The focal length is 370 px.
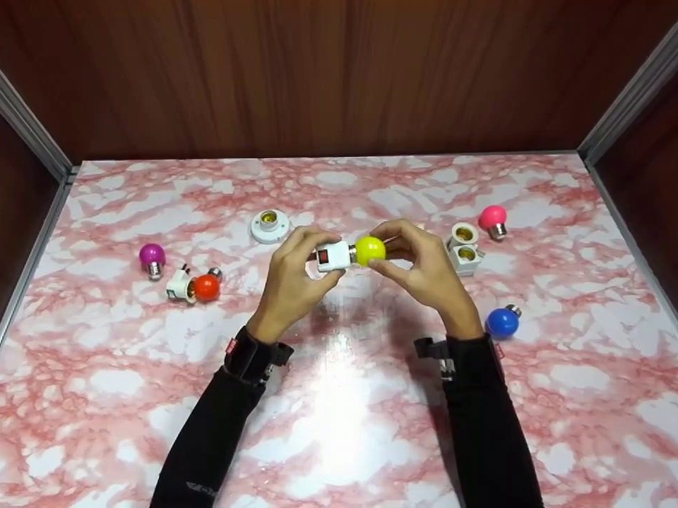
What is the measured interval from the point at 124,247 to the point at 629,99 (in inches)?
39.95

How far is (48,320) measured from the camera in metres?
0.59

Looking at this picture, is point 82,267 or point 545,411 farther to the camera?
point 82,267

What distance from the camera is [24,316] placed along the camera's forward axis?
0.59 metres

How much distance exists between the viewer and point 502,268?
0.70m

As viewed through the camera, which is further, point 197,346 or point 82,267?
point 82,267

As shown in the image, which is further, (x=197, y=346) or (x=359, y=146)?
(x=359, y=146)

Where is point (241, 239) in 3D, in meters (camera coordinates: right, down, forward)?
(-0.188, -0.028, 0.700)

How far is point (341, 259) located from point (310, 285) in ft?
0.20

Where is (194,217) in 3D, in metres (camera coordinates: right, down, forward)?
(-0.291, -0.073, 0.721)

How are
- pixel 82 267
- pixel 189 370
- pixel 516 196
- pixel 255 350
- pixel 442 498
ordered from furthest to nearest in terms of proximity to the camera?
pixel 516 196 → pixel 82 267 → pixel 189 370 → pixel 442 498 → pixel 255 350

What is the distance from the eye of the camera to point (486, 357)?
18.19 inches

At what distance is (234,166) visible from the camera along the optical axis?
0.80 metres

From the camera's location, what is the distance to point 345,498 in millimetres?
495

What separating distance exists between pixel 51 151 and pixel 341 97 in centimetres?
62.9

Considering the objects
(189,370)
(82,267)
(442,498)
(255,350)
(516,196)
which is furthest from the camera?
(516,196)

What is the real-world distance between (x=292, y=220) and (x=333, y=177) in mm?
141

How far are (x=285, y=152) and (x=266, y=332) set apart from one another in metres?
0.50

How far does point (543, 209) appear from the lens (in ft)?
2.57

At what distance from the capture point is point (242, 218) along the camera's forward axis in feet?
2.38

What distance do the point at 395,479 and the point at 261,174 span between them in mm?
606

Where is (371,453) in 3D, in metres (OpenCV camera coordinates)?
(0.045, 0.279, 0.526)

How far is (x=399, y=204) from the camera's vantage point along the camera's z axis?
768mm
